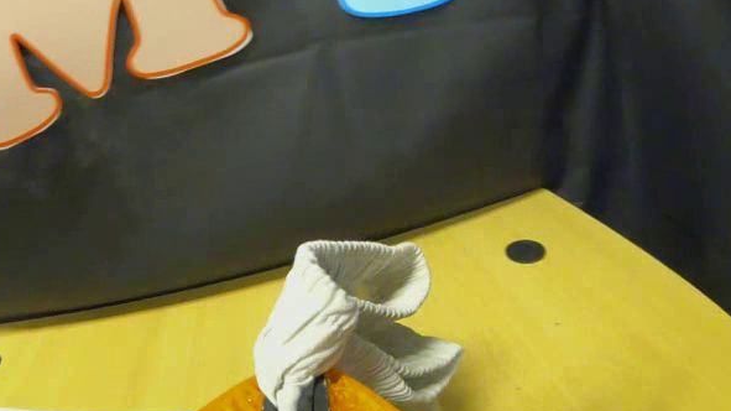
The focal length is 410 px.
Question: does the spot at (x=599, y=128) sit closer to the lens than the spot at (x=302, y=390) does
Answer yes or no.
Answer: no

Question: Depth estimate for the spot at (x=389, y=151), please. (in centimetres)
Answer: ~47.0 cm

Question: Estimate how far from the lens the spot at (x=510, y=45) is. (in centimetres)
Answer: ~46.5 cm

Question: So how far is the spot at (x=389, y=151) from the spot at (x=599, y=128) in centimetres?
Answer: ~43.7 cm

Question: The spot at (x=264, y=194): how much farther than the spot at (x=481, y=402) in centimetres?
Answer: ~18.0 cm

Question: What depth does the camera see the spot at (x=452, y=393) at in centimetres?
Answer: ~27.8 cm

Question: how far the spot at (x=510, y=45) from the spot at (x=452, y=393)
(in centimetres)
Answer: ~46.2 cm

